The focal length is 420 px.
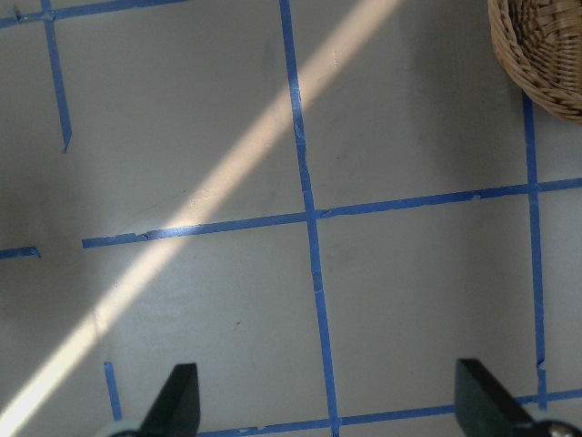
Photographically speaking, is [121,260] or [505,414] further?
[121,260]

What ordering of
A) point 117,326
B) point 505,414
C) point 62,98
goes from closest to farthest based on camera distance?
point 505,414
point 62,98
point 117,326

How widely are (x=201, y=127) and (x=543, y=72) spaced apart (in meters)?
0.35

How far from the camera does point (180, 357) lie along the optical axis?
0.47 m

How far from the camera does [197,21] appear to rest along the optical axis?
42.5 cm

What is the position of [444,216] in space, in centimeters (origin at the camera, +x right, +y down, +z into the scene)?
(16.0, -0.2, 44.8)

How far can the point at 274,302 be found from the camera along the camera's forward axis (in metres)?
0.46

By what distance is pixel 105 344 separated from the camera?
47.2 cm

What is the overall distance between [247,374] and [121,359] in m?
0.14

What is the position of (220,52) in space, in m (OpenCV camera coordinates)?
(-0.073, -0.168, 0.429)

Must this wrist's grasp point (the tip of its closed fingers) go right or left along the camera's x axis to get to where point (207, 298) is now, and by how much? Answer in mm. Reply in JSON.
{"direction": "left", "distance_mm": 105}

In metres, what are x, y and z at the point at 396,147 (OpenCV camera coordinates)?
(0.107, -0.073, 0.439)

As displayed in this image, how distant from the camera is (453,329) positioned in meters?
0.46

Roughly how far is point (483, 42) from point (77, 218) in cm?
45.9

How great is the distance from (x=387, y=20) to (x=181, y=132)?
0.24 m

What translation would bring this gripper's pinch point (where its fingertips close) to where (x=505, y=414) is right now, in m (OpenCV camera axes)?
(0.044, -0.006, -0.050)

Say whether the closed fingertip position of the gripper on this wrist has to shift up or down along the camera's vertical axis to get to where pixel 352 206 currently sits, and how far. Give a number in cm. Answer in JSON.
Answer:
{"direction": "up", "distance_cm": 7.1}

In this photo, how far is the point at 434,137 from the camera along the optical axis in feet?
1.43

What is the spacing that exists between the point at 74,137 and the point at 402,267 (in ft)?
1.22

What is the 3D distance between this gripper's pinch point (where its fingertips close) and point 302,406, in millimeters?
354

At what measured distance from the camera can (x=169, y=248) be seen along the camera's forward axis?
456mm

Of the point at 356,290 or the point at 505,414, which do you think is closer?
the point at 505,414

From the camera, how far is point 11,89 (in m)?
0.44

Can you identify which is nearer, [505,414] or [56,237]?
[505,414]

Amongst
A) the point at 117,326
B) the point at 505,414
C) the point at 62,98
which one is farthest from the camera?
the point at 117,326

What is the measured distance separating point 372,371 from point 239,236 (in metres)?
0.21

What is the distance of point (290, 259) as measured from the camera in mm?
456
